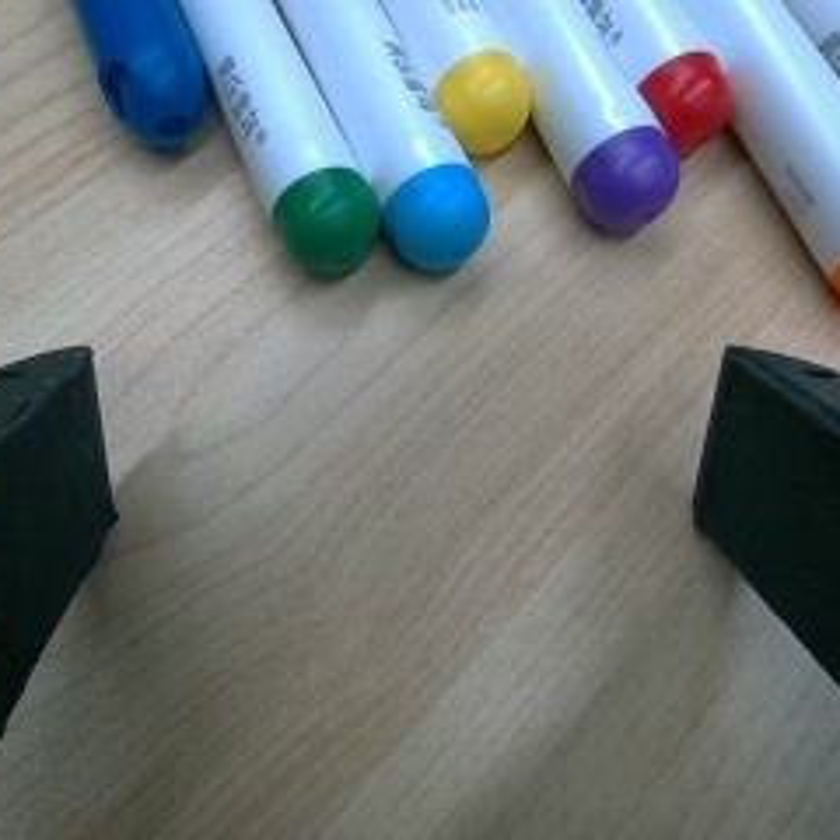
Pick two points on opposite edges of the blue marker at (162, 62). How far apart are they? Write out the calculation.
Actual size ≈ 1.6 cm
Edges: (98, 82), (198, 51)
Size in pixels = sqrt((198 - 98)^2 + (82 - 51)^2) = 105 px
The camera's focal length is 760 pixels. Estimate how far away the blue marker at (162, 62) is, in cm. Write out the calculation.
Depth = focal length * actual size / size in pixels = 760 * 1.6 / 105 = 11.6 cm
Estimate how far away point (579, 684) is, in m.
0.092
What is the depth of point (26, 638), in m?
0.074
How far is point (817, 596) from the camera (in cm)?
7.5
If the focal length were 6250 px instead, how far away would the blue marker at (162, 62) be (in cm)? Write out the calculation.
Depth = focal length * actual size / size in pixels = 6250 * 1.6 / 105 = 95.2 cm
